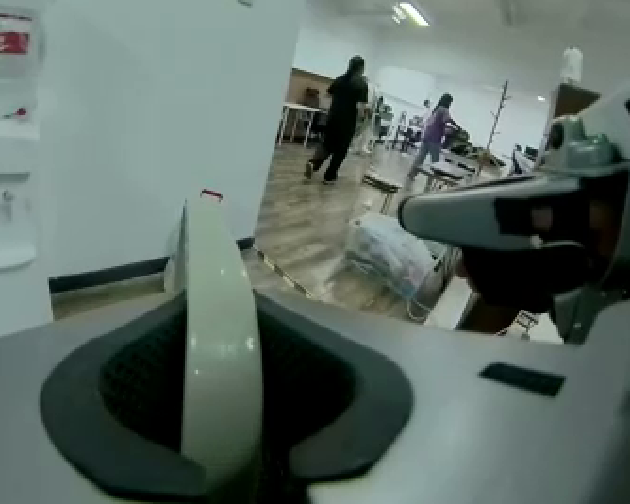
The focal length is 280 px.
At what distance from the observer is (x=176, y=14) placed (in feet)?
2.19

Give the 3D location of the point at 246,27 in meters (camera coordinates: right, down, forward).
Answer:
(-0.234, -0.920, 0.913)

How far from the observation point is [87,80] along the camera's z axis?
582mm

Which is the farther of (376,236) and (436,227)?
(376,236)

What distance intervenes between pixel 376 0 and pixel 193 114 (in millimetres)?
5056

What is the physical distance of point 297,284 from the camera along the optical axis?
5.448ft

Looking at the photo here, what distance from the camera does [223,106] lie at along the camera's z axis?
106.1 cm

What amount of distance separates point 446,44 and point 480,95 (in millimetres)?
1132

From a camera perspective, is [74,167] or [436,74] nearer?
[74,167]

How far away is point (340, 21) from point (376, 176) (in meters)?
3.42

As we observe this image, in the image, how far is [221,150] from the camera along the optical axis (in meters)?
1.19

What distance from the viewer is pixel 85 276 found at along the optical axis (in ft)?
3.26

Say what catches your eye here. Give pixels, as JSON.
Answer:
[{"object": "pale strip", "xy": [223, 331]}]

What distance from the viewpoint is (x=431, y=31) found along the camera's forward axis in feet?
14.70

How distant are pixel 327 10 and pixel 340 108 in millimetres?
2290

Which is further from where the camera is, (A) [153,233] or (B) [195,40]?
(A) [153,233]

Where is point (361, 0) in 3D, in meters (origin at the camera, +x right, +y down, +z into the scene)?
(1.134, -4.146, 3.831)

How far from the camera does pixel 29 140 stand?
1.319 ft
